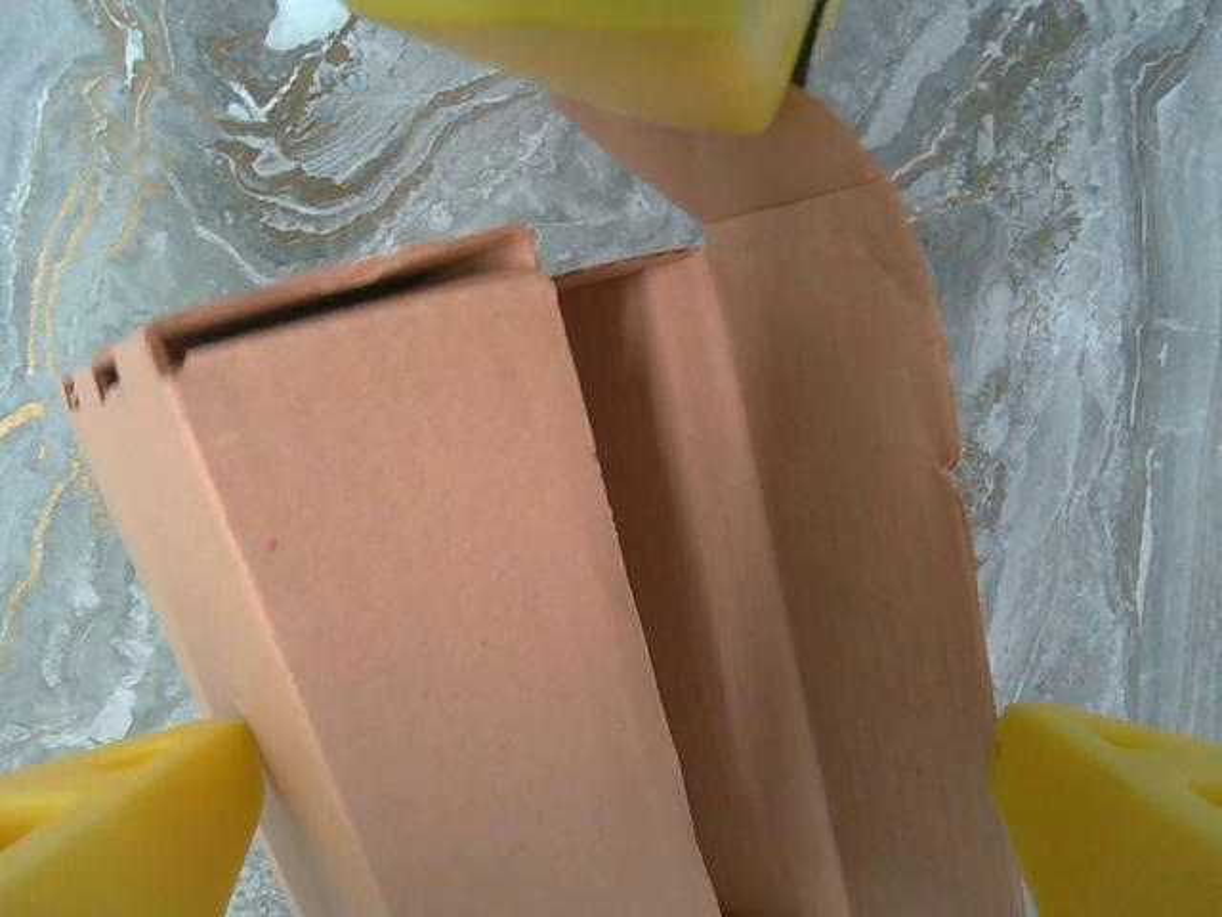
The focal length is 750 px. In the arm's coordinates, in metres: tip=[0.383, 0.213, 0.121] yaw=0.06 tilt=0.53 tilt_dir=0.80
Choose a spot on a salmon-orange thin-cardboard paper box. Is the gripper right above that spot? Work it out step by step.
Salmon-orange thin-cardboard paper box: at (569, 581)
Where the gripper would land: (622, 741)
Offset right in the image ~ -0.008 m
Offset up in the image ~ 0.023 m
Image right, in the arm's axes = (cos(yaw), sin(yaw)) = (cos(0.06), sin(0.06)) = (0.998, 0.060)
Image up, in the arm's axes = (-sin(yaw), cos(yaw)) = (-0.060, 0.998)
Move = offset right * image right + offset up * image up = -0.008 * (0.998, 0.060) + 0.023 * (-0.060, 0.998) = (-0.009, 0.022) m
Goal = tip + move = (0.383, 0.213) + (-0.009, 0.022) = (0.374, 0.235) m
Distance to move = sqrt((-0.009)**2 + 0.022**2) = 0.024 m
Lined up (within 0.02 m)? 0.024 >= 0.02, so no
